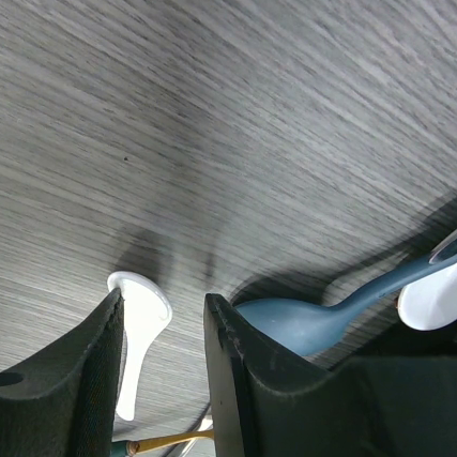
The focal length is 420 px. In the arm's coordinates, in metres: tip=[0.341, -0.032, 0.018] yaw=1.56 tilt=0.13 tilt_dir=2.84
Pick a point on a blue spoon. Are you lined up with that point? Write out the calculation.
Blue spoon: at (307, 328)
Where the gripper would land: (166, 292)
Offset right in the picture ≈ 0.049 m
Offset up in the picture ≈ -0.006 m
Picture right, in the arm's axes = (cos(yaw), sin(yaw)) = (cos(1.56), sin(1.56)) = (0.011, 1.000)
Picture up, in the arm's axes = (-sin(yaw), cos(yaw)) = (-1.000, 0.011)
Move = offset right · picture right + offset up · picture up = 0.049 · (0.011, 1.000) + (-0.006) · (-1.000, 0.011) = (0.007, 0.049) m
Goal = tip + move = (0.341, -0.032) + (0.007, 0.049) = (0.348, 0.017) m
Distance to move = √(0.007² + 0.049²) = 0.049 m
Lined up (within 0.02 m)? 0.049 ≥ 0.02, so no
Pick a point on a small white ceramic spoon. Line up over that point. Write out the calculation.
Small white ceramic spoon: at (148, 314)
Where the gripper would land: (166, 292)
Offset right in the picture ≈ -0.008 m
Offset up in the picture ≈ -0.012 m
Picture right, in the arm's axes = (cos(yaw), sin(yaw)) = (cos(1.56), sin(1.56)) = (0.011, 1.000)
Picture up, in the arm's axes = (-sin(yaw), cos(yaw)) = (-1.000, 0.011)
Move = offset right · picture right + offset up · picture up = -0.008 · (0.011, 1.000) + (-0.012) · (-1.000, 0.011) = (0.012, -0.008) m
Goal = tip + move = (0.341, -0.032) + (0.012, -0.008) = (0.353, -0.040) m
Distance to move = √(0.012² + (-0.008)²) = 0.014 m
Already lined up (within 0.02 m)? 0.014 < 0.02, so yes
